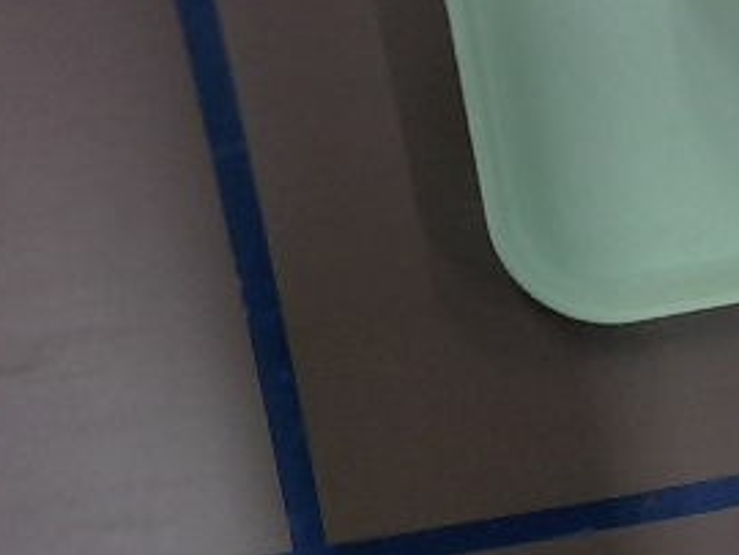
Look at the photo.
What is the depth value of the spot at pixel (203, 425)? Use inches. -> 14.1
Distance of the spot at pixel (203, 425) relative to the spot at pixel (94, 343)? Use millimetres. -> 36
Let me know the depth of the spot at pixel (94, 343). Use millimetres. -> 354
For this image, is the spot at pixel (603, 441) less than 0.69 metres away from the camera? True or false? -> true
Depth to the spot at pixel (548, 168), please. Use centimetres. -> 34.3
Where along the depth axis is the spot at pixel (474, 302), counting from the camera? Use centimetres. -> 35.2
